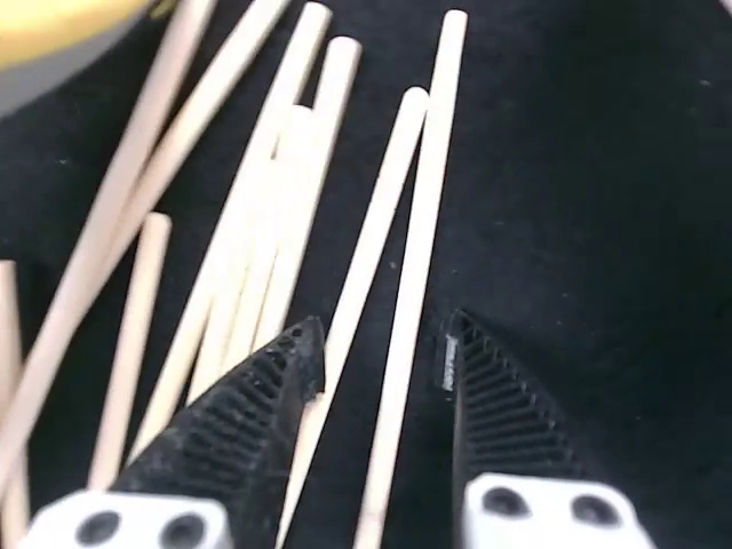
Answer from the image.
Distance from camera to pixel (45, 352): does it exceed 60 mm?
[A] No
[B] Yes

[B]

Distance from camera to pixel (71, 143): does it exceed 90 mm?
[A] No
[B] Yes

[B]

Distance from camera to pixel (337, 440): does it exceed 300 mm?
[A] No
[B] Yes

[A]

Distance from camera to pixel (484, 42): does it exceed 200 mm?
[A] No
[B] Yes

[A]

